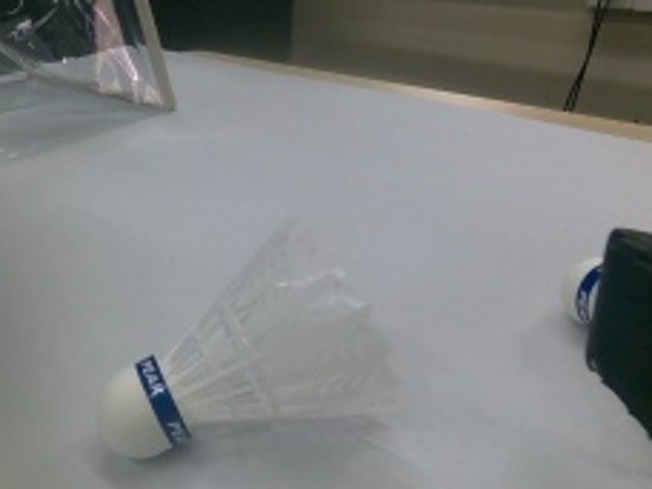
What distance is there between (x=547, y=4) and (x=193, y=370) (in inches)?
54.08

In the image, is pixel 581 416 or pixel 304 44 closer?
pixel 581 416

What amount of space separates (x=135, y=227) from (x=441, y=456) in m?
0.18

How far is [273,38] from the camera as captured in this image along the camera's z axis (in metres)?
1.22

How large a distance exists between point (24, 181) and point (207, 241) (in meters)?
0.14

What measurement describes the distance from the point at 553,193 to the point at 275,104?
0.23m

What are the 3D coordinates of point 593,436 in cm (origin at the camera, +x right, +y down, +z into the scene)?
(7.7, 5.6, 19.8)

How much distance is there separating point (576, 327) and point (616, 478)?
7.0 cm

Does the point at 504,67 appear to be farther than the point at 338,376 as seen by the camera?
Yes

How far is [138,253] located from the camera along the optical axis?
0.922ft

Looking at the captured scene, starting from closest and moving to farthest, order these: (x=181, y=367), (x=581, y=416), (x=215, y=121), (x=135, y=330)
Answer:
1. (x=181, y=367)
2. (x=581, y=416)
3. (x=135, y=330)
4. (x=215, y=121)

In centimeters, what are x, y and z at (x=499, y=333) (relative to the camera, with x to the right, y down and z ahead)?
(6.2, 3.2, 24.1)

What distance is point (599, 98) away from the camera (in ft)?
4.43

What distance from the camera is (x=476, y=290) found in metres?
0.26

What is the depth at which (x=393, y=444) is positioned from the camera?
19.0 cm

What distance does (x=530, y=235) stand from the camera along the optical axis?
0.31 metres

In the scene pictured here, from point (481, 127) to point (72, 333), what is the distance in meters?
0.32

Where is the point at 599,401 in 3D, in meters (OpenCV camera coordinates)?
(0.084, 0.049, 0.211)

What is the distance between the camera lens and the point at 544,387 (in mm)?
215

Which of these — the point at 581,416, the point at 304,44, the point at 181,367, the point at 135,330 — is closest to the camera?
the point at 181,367

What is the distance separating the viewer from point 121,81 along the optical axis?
0.44 meters

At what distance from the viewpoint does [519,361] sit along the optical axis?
226 millimetres

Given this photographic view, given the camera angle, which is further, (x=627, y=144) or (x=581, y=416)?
(x=627, y=144)
